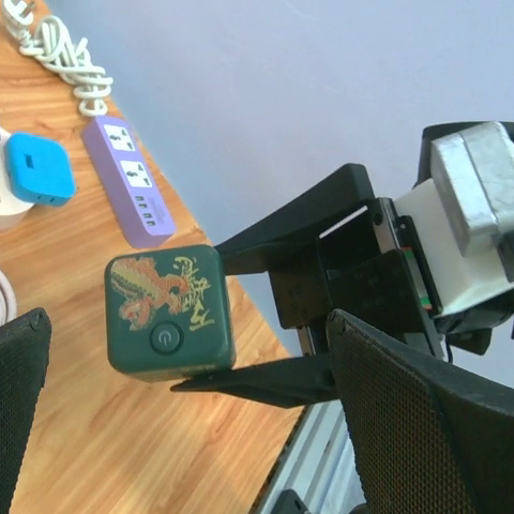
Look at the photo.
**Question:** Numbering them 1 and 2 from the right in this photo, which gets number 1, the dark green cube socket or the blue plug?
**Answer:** The dark green cube socket.

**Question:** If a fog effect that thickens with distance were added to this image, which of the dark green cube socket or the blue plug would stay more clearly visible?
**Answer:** The dark green cube socket.

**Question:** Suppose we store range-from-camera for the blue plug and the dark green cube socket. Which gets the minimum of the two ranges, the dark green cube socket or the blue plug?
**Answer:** The dark green cube socket.

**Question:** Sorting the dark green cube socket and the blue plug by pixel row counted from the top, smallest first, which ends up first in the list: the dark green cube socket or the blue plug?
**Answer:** The blue plug.

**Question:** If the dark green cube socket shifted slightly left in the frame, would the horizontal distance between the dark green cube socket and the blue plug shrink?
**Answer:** Yes.

